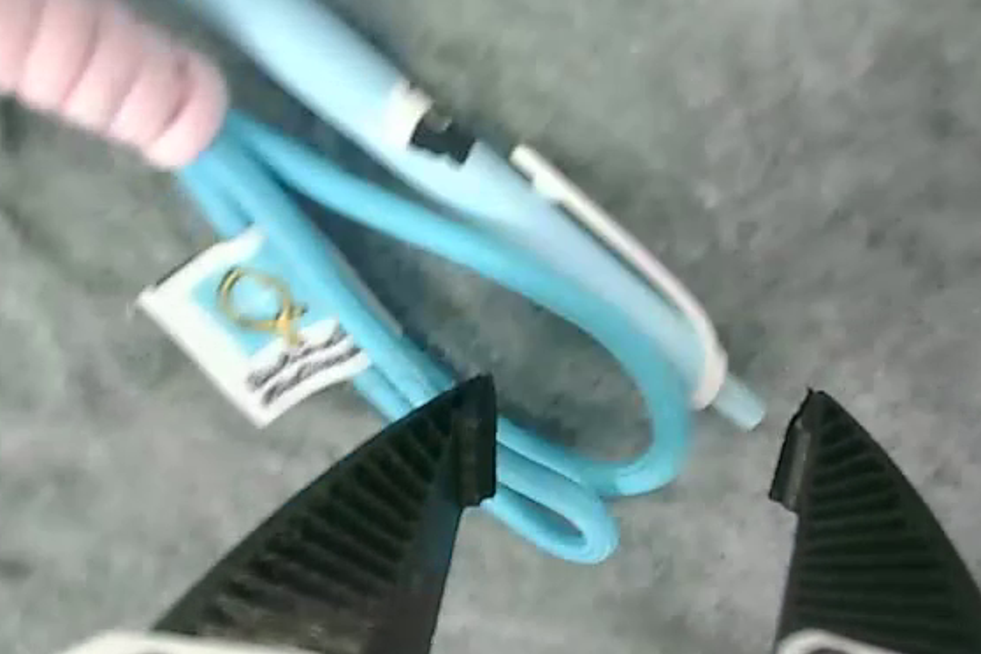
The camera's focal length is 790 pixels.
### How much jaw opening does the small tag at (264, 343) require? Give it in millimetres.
roughly 28 mm

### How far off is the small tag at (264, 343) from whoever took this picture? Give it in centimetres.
12.6 cm.

